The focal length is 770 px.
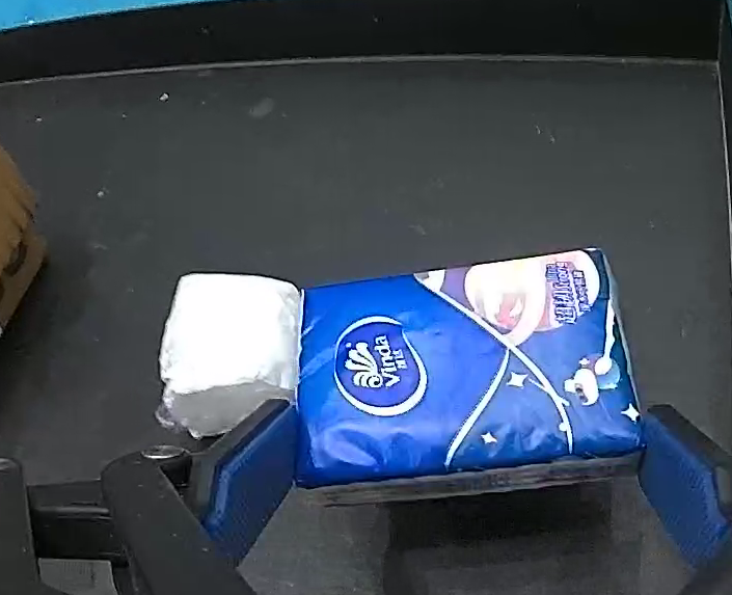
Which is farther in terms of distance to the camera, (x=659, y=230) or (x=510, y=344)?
(x=659, y=230)

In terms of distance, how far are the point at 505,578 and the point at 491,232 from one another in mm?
112

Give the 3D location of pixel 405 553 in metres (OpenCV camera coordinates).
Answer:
(0.009, 0.065, 0.190)

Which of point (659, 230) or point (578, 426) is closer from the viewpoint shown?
point (578, 426)

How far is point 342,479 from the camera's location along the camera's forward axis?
130 mm

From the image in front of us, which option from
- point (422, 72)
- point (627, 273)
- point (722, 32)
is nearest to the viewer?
point (627, 273)

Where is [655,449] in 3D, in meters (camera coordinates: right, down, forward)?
(0.045, 0.025, 0.116)

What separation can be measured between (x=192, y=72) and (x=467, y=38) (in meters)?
0.13

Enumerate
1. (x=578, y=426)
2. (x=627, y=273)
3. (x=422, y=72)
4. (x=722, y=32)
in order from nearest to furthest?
(x=578, y=426) < (x=627, y=273) < (x=722, y=32) < (x=422, y=72)

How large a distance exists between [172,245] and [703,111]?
199mm

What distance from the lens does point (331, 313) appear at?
14.5cm

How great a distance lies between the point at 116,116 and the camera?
1.104 ft

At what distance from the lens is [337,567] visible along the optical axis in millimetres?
191

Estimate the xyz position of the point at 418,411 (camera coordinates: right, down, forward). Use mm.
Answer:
(9, 19, 131)

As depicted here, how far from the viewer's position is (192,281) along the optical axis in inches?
8.85

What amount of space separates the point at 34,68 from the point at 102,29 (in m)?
0.06

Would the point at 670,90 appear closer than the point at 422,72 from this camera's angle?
Yes

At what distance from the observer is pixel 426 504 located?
19.7 centimetres

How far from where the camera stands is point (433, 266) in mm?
243

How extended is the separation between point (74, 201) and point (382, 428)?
223mm

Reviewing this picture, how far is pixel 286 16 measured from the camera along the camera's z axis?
31.2 cm

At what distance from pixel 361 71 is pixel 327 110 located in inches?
1.04

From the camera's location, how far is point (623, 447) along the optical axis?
4.75 inches
